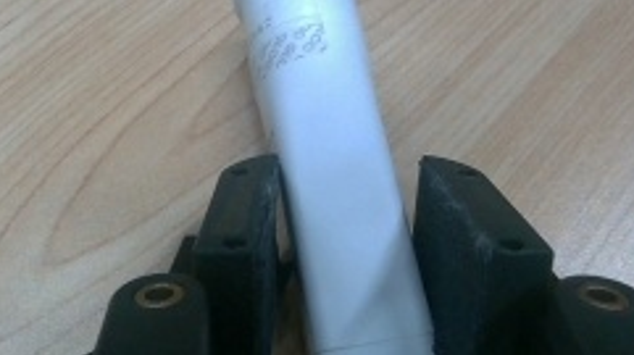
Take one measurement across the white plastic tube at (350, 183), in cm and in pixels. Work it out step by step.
Real size: about 1.7 cm
Opposite edges: (287, 198), (392, 174)
Apparent size = sqrt((392 - 287)^2 + (198 - 174)^2) = 108 px
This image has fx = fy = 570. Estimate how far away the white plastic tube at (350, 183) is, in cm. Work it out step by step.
Depth = focal length * real size / apparent size = 570 * 1.7 / 108 = 9.0 cm
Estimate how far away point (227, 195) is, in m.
0.09
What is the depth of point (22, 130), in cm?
12.7
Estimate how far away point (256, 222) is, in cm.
7.8
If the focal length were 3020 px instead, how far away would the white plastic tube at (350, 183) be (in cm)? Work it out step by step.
Depth = focal length * real size / apparent size = 3020 * 1.7 / 108 = 47.5 cm
